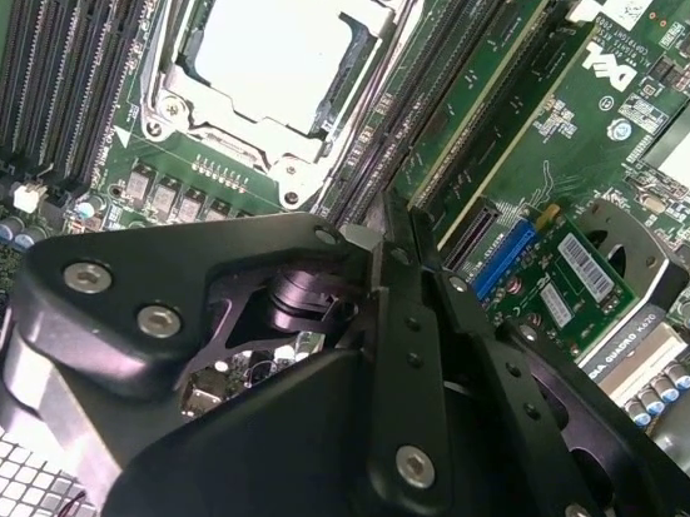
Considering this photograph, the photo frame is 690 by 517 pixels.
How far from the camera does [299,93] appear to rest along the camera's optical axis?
16.9cm

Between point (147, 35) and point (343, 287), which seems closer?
point (343, 287)

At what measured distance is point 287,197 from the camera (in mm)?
194

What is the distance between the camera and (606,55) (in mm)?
163

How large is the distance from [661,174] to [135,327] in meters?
0.190

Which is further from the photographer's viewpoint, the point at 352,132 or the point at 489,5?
the point at 352,132

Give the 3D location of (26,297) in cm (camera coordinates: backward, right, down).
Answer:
(-6.9, -4.4, 0.5)

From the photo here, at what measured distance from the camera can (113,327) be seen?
68 mm

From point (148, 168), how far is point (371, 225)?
0.088 meters

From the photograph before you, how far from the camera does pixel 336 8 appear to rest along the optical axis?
0.155 meters

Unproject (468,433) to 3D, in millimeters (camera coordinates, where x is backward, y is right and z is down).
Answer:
(-86, 22, 31)

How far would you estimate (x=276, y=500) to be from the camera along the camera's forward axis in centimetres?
6.1

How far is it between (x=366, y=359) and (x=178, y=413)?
3.2 cm

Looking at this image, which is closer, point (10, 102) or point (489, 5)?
point (489, 5)

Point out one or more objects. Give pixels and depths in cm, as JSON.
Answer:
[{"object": "ram", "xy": [490, 78], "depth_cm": 15.2}]

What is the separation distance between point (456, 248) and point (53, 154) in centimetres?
15.7

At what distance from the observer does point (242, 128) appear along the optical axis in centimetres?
17.7

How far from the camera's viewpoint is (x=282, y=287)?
0.378ft
